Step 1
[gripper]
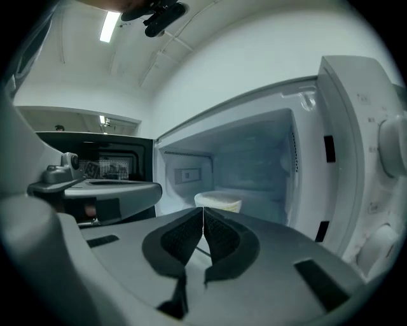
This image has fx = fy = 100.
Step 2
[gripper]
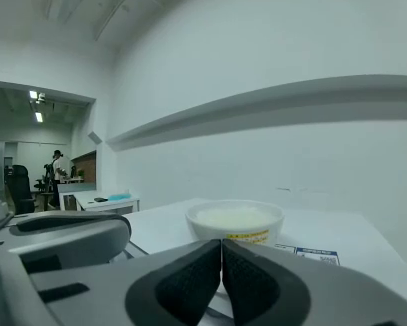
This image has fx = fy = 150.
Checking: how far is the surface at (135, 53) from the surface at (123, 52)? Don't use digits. fifty-two centimetres
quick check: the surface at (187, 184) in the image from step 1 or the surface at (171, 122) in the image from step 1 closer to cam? the surface at (187, 184) in the image from step 1
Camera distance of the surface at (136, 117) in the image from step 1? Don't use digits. one hundred eighty-three centimetres
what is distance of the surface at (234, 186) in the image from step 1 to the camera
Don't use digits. thirty-eight centimetres
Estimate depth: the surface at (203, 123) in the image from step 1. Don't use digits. fourteen centimetres
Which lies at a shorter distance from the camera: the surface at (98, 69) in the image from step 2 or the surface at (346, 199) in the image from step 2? the surface at (346, 199) in the image from step 2
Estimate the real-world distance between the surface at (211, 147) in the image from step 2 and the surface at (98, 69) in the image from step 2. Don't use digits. two hundred twenty-one centimetres
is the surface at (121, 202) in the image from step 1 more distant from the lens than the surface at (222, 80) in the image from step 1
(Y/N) N
